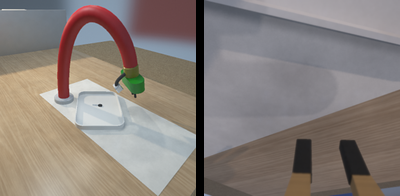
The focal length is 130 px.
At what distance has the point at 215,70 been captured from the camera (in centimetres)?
12.5

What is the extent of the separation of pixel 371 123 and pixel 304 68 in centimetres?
12.4

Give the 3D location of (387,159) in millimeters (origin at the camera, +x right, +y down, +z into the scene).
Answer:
(162, 115, 241)

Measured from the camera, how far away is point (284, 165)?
0.26m

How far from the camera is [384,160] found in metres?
0.24

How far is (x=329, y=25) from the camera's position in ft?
0.27

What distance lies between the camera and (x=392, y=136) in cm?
19.4

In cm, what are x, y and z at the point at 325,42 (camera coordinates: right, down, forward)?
(1.9, -4.6, 10.7)

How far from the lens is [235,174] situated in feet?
0.96

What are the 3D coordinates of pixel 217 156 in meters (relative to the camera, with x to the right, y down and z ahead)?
(-0.154, 0.106, 0.238)

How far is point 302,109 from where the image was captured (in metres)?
0.16

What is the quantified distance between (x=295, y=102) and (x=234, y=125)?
0.10 m

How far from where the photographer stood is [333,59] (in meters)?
0.12

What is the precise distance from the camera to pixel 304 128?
183 mm
